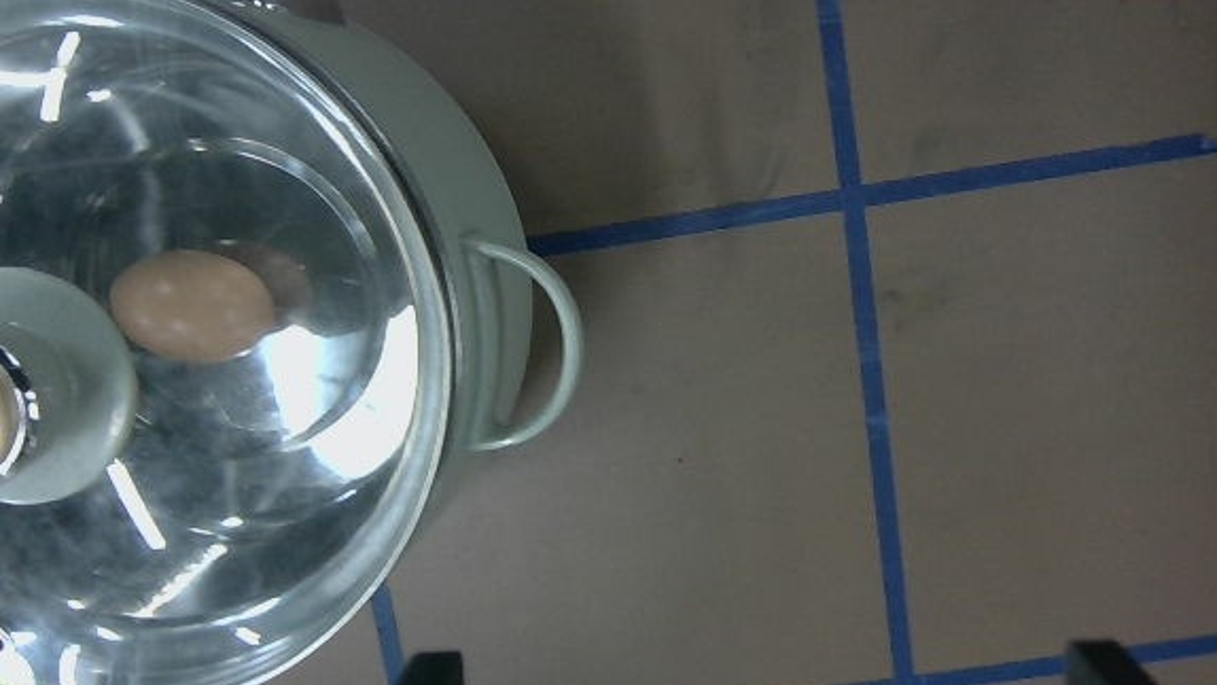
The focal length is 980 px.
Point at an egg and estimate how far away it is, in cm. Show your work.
Pixel: (185, 304)
Edges: (193, 251), (193, 361)
Span in the image = 361 - 251 = 110 px
True span ≈ 4.3 cm
Depth = focal length * true span / span in the image = 980 * 4.3 / 110 = 38.3 cm
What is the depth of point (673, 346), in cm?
44.4
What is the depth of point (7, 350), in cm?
25.2
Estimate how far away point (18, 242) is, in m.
0.38
